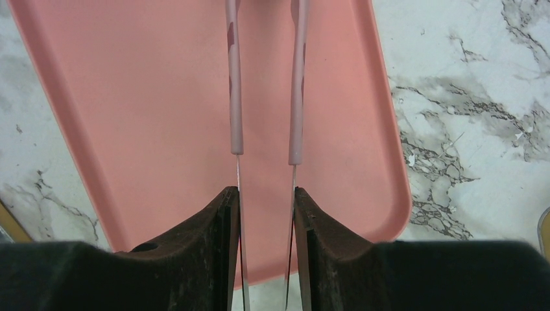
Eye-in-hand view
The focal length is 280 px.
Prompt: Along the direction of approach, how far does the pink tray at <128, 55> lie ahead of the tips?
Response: 0.095 m

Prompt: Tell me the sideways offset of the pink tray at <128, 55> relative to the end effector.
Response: 0.096 m to the left

